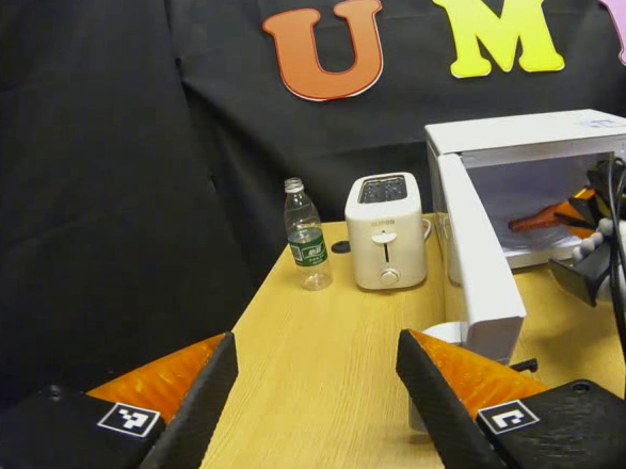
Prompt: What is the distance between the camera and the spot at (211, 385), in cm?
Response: 11.1 cm

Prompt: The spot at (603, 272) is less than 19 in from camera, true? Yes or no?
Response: yes

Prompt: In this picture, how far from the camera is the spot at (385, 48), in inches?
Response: 28.1 in

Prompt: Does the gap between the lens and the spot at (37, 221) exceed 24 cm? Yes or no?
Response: yes

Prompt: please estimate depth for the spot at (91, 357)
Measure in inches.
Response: 23.8 in

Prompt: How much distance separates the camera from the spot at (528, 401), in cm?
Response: 7.5 cm

